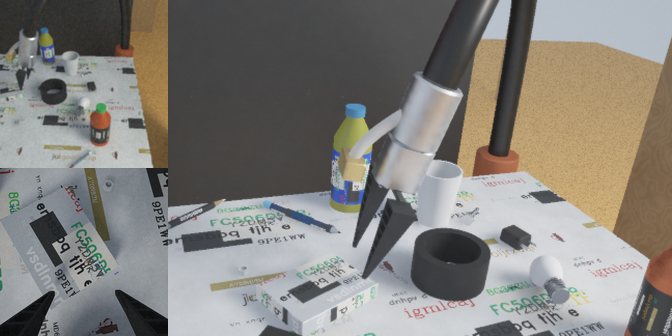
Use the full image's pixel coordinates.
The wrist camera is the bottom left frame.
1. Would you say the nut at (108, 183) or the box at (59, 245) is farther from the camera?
nut
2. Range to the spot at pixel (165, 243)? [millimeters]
167
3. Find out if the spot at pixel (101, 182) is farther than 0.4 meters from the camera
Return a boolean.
False
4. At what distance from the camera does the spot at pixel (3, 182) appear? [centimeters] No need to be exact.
17
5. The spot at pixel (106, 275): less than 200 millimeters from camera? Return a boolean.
True
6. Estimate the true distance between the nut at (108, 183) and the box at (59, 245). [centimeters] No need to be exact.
12
